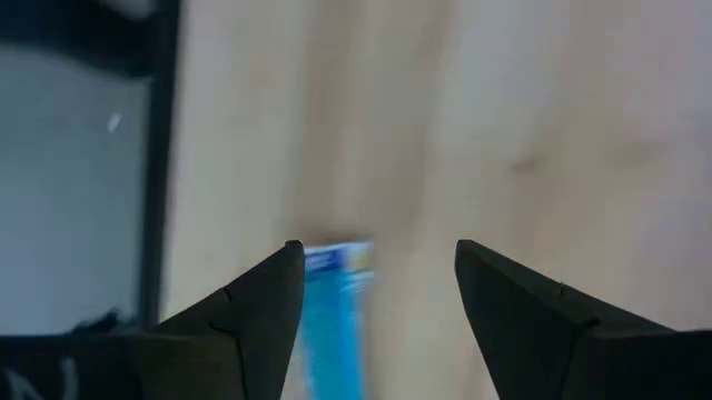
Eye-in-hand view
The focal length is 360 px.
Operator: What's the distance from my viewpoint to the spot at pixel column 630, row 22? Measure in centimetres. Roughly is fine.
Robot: I'd say 14 centimetres.
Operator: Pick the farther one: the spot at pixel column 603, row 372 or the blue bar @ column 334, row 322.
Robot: The blue bar @ column 334, row 322 is deeper.
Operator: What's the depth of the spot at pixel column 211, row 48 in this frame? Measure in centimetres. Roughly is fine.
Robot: Approximately 19 centimetres.
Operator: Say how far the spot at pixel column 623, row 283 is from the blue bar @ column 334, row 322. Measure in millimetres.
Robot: roughly 128 millimetres
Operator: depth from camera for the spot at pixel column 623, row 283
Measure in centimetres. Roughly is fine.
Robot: Looks like 15 centimetres.
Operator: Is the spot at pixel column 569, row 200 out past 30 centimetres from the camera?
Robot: No
